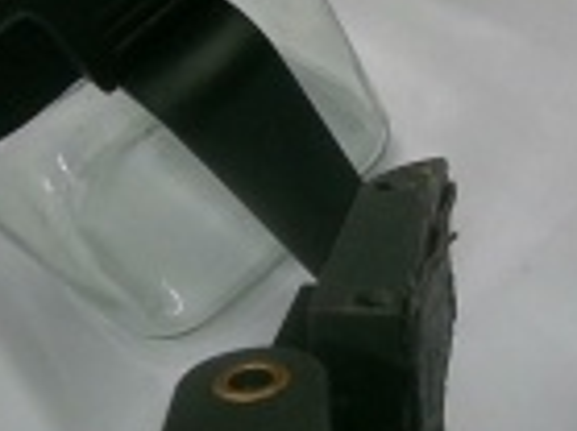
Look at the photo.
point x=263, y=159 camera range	13.1 centimetres
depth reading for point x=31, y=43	13.1 centimetres
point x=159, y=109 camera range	12.5 centimetres
